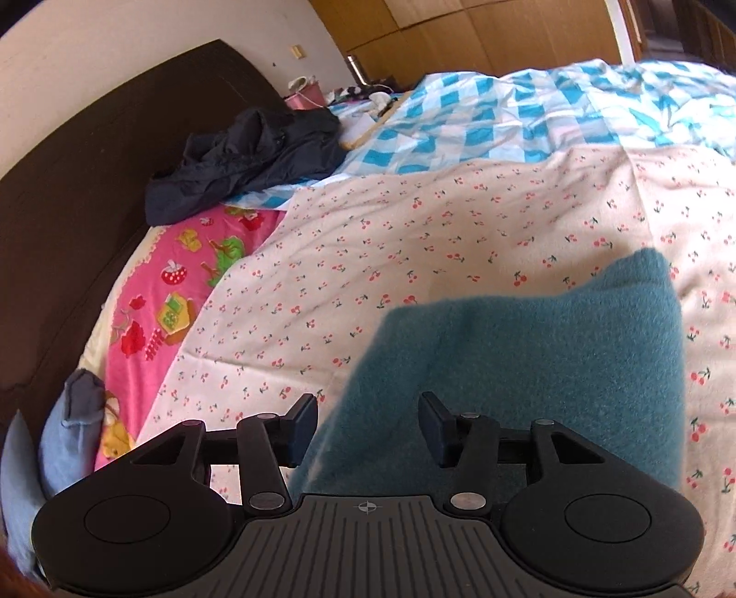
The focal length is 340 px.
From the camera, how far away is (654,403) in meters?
0.13

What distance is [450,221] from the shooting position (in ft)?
1.28

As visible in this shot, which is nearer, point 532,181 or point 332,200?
point 532,181

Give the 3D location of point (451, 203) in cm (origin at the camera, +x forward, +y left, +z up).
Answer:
(42.6, -10.8, 15.1)

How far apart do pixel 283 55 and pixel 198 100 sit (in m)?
0.77

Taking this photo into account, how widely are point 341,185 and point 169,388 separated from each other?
0.44 meters

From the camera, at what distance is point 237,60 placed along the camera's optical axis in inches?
38.83

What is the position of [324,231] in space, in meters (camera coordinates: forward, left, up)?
(0.508, 0.066, 0.131)

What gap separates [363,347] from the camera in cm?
31.9

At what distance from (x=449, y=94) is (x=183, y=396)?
36.20 inches

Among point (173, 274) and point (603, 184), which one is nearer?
point (603, 184)

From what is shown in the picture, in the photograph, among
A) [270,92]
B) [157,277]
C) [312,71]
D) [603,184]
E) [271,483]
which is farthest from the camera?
[312,71]

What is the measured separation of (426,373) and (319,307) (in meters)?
0.20

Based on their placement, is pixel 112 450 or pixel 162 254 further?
pixel 162 254

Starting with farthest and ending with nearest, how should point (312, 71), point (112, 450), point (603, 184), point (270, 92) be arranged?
point (312, 71) → point (270, 92) → point (112, 450) → point (603, 184)

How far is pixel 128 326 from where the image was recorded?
0.46 m

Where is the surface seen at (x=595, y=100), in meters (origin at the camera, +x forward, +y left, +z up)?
(0.409, -0.393, 0.378)

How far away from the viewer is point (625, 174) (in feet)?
0.89

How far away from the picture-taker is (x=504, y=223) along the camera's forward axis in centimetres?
35.2

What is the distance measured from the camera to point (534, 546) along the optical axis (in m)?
0.04

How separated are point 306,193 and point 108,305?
468mm

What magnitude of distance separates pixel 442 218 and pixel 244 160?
1.436ft

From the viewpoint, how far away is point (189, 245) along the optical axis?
0.55 m
